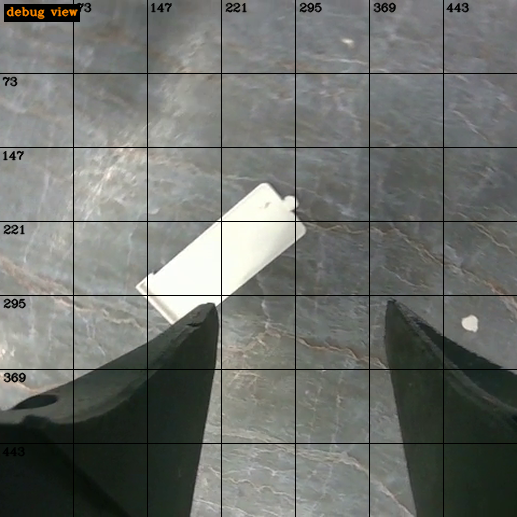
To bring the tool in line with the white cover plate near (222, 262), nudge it left.
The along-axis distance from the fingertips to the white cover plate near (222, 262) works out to 1 inch.
